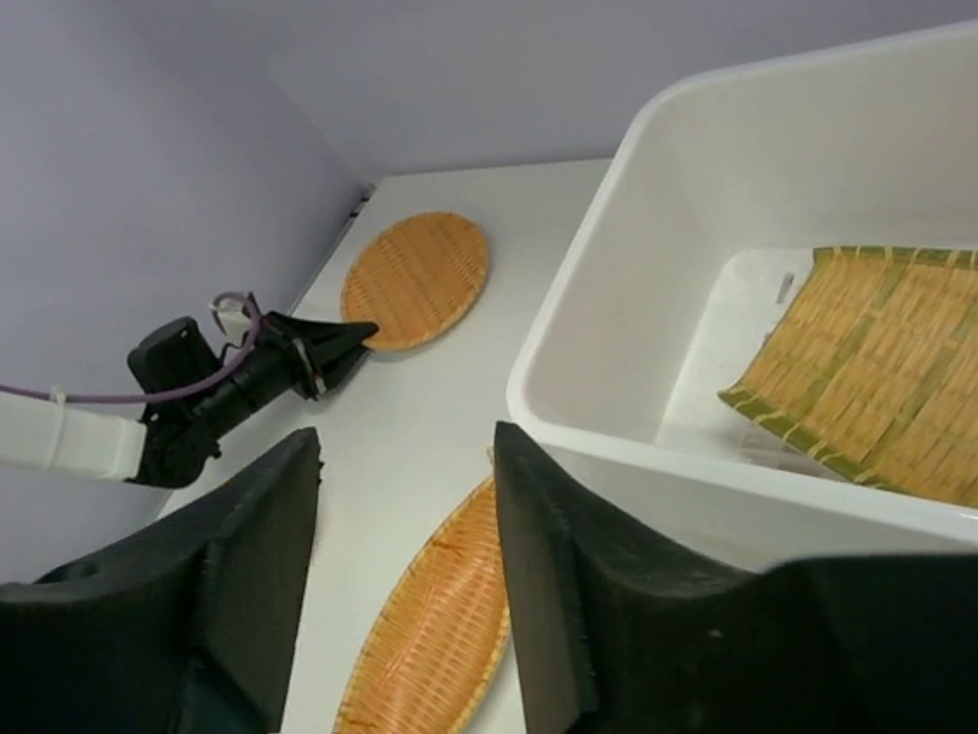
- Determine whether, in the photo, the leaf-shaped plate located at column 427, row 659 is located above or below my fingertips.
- Below
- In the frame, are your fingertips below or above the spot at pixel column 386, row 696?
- Above
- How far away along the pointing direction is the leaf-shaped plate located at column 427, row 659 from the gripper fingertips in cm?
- 5.9 cm
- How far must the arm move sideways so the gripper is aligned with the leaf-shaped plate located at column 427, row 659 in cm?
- Right 0.4 cm
